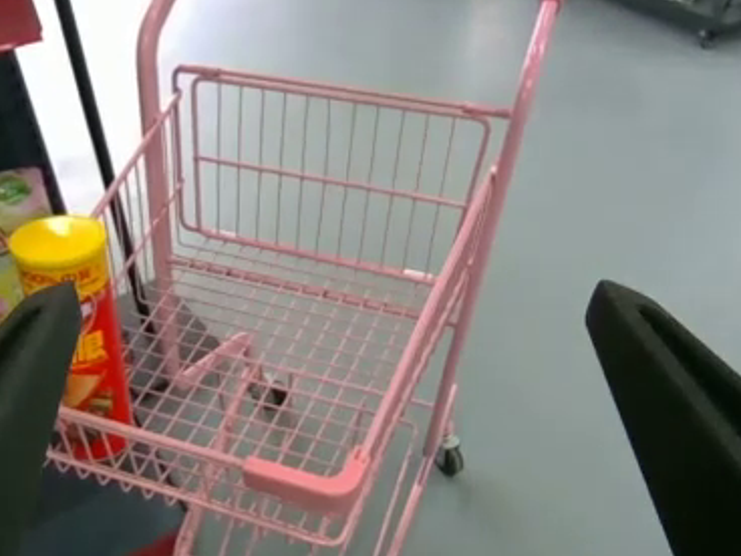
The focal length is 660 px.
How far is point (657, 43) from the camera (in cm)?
255.7
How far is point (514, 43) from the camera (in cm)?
266.0
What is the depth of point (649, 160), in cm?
201.9
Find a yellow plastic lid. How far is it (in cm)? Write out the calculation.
Location: (55, 242)
Edge pixels: (9, 242), (105, 242)
Size in pixels = 105 - 9 = 96 px
Real size: about 6.7 cm
Distance from the camera = focal length * real size / size in pixels = 660 * 6.7 / 96 = 46.1 cm
